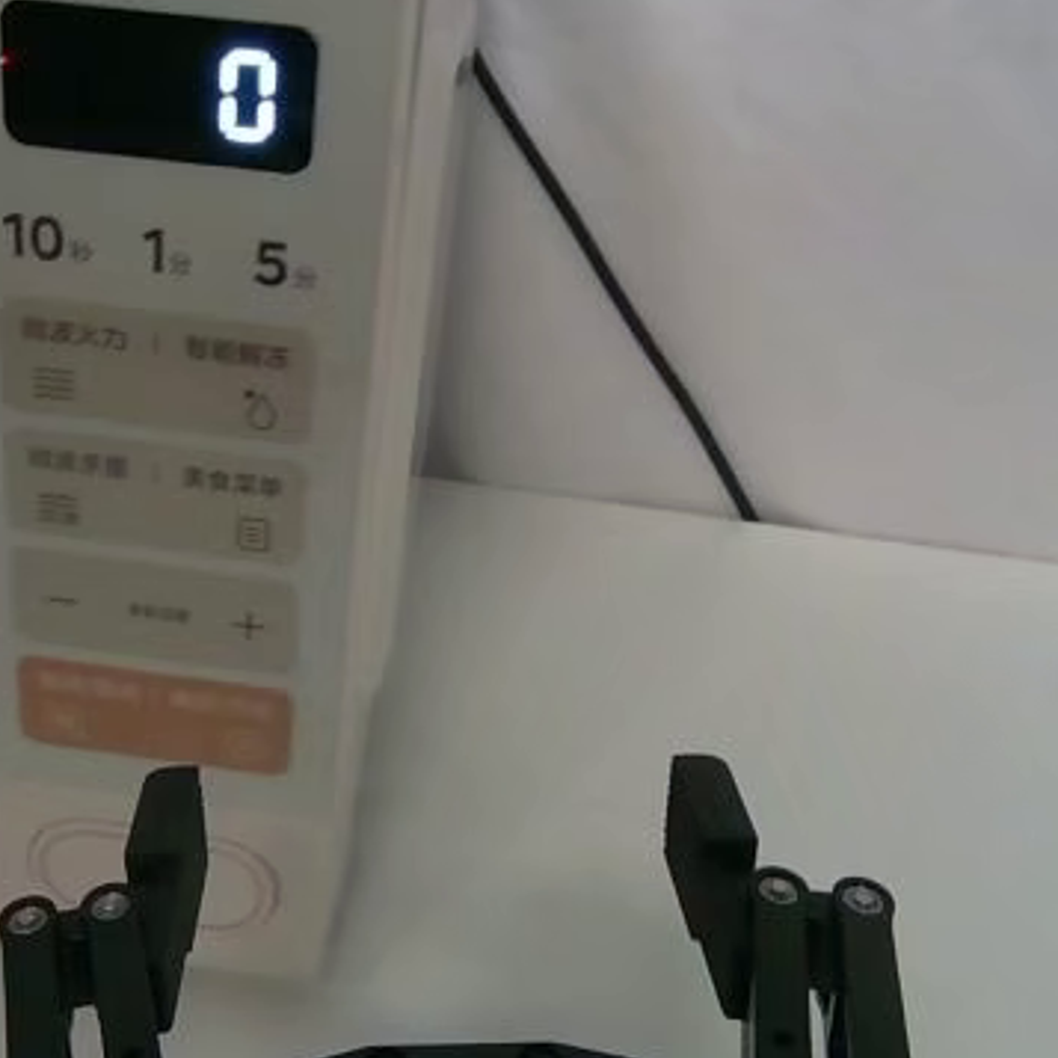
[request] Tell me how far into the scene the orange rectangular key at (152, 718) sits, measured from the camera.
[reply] Approx. 0.245 m.
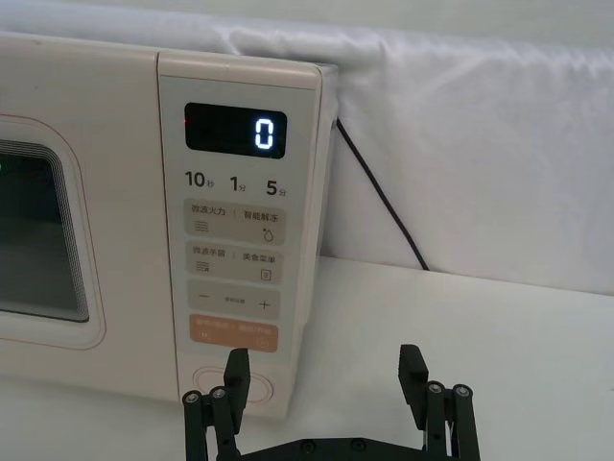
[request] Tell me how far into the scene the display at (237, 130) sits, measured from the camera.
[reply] Approx. 0.191 m.
